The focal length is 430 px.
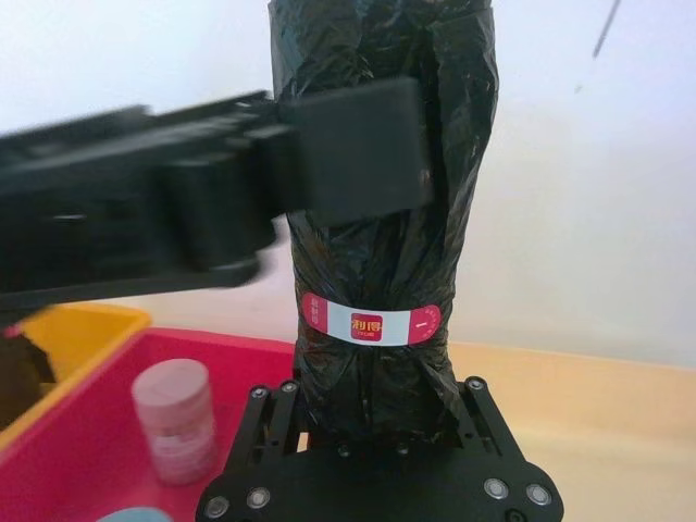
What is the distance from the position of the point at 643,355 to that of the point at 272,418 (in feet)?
1.353

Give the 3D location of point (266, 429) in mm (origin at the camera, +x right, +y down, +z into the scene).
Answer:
(-26, 53, 135)

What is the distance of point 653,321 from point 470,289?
168mm

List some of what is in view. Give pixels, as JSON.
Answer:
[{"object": "label band", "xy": [370, 322]}]

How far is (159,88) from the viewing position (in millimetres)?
392

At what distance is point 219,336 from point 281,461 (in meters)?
0.276

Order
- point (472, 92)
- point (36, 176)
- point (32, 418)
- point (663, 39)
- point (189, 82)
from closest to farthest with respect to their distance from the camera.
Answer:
point (36, 176), point (472, 92), point (32, 418), point (663, 39), point (189, 82)

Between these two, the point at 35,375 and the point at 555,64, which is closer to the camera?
the point at 555,64

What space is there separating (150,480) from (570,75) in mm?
443

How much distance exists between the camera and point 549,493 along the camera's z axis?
101 millimetres

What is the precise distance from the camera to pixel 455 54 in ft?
0.275

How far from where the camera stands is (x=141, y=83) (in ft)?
1.292

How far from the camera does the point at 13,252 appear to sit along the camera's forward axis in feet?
0.203

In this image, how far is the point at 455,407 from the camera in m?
0.131

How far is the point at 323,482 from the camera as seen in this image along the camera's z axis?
0.105 metres

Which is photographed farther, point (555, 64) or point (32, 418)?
point (555, 64)

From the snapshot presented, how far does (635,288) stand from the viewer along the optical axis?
383 millimetres

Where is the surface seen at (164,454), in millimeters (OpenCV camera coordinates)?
(-128, 134, 292)
